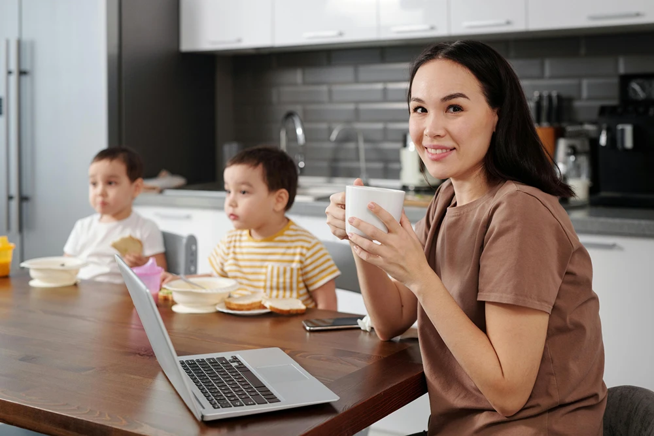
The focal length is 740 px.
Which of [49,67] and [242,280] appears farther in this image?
[49,67]

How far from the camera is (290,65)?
3.85 meters

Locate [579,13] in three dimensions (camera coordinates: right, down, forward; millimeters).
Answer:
(973, -790, 2846)

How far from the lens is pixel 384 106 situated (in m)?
3.64

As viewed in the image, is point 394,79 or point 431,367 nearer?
point 431,367

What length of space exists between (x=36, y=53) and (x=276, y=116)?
1.22m

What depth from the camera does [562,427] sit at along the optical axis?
46.6 inches

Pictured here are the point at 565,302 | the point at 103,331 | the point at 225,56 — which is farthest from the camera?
the point at 225,56

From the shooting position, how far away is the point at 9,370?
4.01 feet

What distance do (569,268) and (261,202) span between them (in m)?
1.05

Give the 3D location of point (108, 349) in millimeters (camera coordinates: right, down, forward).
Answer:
(-399, 240, 1346)

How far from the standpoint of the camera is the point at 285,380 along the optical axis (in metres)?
1.16

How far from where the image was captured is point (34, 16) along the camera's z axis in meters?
3.45

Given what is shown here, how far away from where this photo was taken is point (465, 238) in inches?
50.4

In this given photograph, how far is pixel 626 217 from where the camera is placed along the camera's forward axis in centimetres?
253

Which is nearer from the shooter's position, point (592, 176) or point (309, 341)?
point (309, 341)

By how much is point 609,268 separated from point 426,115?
153cm

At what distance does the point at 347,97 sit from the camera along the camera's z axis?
3.72m

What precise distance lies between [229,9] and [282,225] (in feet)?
5.79

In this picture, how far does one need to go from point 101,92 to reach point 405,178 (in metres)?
1.44

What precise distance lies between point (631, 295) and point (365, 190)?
1.73 m

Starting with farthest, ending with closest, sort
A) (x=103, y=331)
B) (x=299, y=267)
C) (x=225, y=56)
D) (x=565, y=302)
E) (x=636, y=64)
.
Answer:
(x=225, y=56)
(x=636, y=64)
(x=299, y=267)
(x=103, y=331)
(x=565, y=302)

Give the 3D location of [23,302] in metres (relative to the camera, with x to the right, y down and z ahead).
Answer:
(-0.71, 0.20, 1.73)
